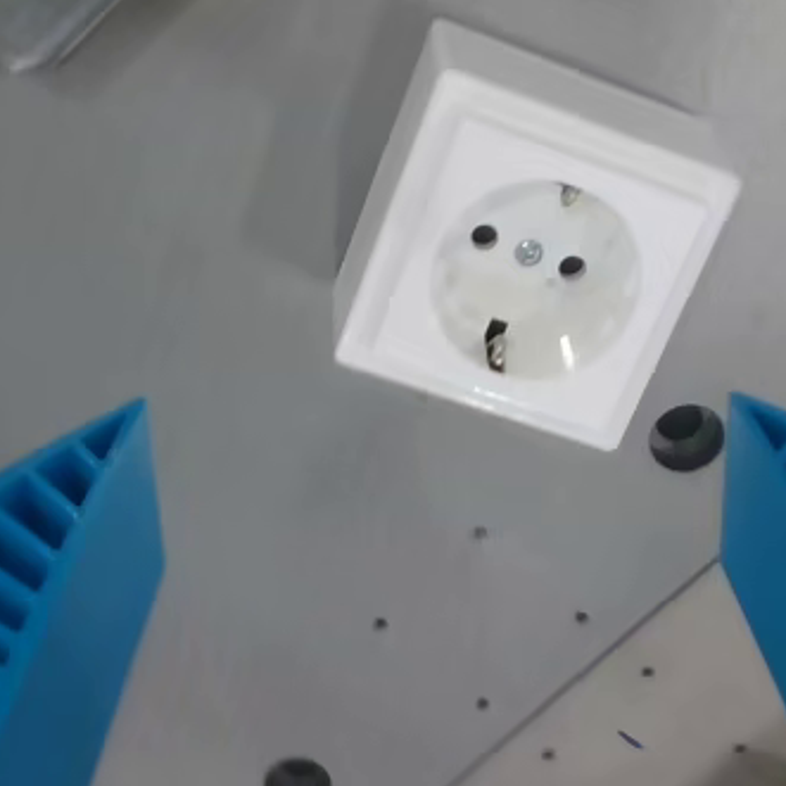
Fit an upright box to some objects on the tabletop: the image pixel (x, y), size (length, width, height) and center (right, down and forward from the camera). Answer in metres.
1. white power socket: [533, 236]; [0.063, 0.062, 0.052]; [0.026, -0.035, 0.295] m

